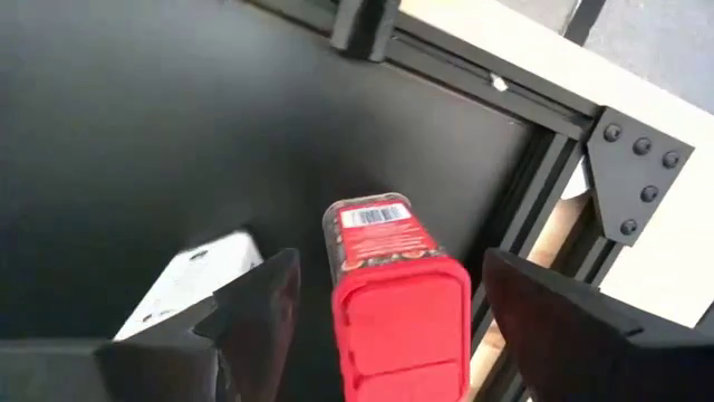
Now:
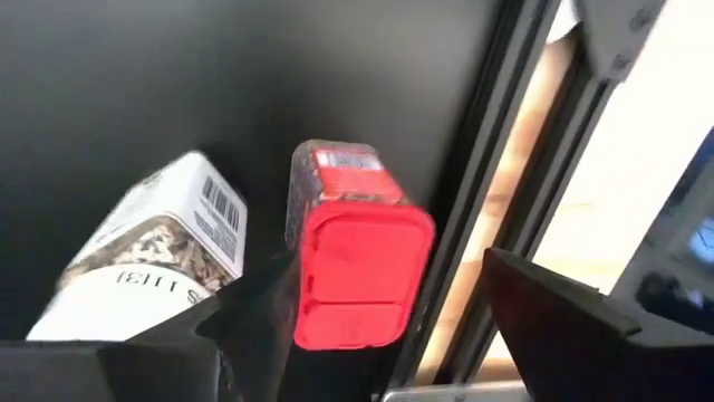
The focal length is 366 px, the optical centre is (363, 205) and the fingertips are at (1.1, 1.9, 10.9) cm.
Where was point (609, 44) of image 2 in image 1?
[615, 212]
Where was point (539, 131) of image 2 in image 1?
[549, 266]
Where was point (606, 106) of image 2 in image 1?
[614, 262]
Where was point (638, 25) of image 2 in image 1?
[646, 200]
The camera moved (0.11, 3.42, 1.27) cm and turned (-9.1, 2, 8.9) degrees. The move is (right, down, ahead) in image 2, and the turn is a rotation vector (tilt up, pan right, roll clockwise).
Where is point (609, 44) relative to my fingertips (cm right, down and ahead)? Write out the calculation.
In image 1: (615, 212)
Lens distortion: small
Corrected for the turn = (615, 212) rotated by (9.1, -2, -8.9) degrees = (594, 116)
Disparity in y = 116 - 44 = 72 px
Pixels from centre = 116 - 205 = -89 px
Depth = (focal length · move down - pixels from centre · move ahead) / disparity = (366 · 3.42 - (-89) · 1.27) / 72 = (1251.72 - (-113.03)) / 72 = 1364.75 / 72 = 19.0 cm
Right of the camera ≈ 13.0 cm
Down from the camera ≈ -8.5 cm
Offset = (right, down, depth) - fingertips = (13.0, -8.5, 19.0) - (1.1, 1.9, 10.9) = (11.9, -10.4, 8.1) cm
Would the fingertips close on that exact spot? no
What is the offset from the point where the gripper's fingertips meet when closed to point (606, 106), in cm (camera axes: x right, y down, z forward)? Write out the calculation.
In image 1: (614, 262)
Lens distortion: small
Corrected for the turn = (614, 262) rotated by (9.1, -2, -8.9) degrees = (596, 166)
Disparity in y = 166 - 106 = 60 px
Pixels from centre = 166 - 205 = -39 px
Depth = (focal length · move down - pixels from centre · move ahead) / disparity = (366 · 3.42 - (-39) · 1.27) / 60 = (1251.72 - (-49.53)) / 60 = 1301.25 / 60 = 21.7 cm
Right of the camera ≈ 14.6 cm
Down from the camera ≈ -6.0 cm
Offset = (right, down, depth) - fingertips = (14.6, -6.0, 21.7) - (1.1, 1.9, 10.9) = (13.5, -7.9, 10.8) cm
Would the fingertips close on that exact spot? no
